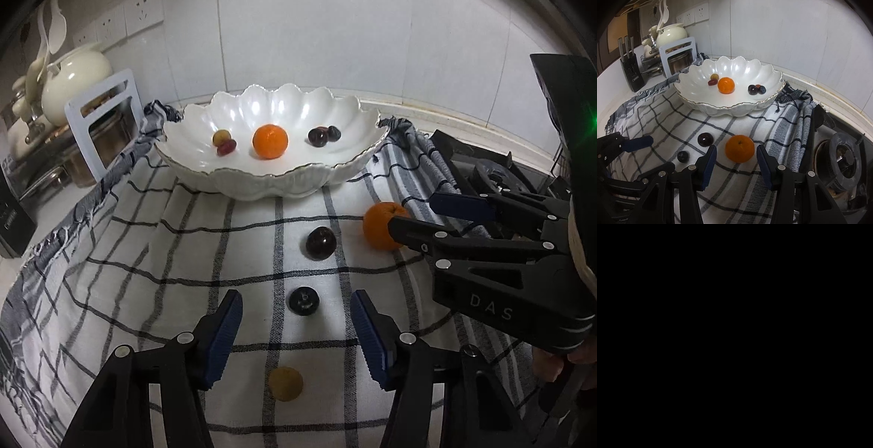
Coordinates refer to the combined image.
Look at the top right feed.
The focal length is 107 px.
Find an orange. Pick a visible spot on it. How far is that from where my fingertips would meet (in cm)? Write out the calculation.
Where the fingertips would meet: pixel (737, 147), depth ≈ 12.9 cm
Orange: pixel (739, 148), depth ≈ 14.7 cm
Ahead = object depth - fingertip depth = 14.7 - 12.9 = 1.8 cm
Right of the fingertips ≈ 0.3 cm
Down from the fingertips ≈ 0.7 cm
Straight-line distance = √(ahead² + right² + down²) = √(1.8² + 0.3² + 0.7²) = 2.0 cm
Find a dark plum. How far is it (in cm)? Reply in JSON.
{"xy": [705, 139], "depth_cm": 17.2}
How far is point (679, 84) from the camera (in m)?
0.229
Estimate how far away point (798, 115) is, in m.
0.223
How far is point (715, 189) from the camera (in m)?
0.132
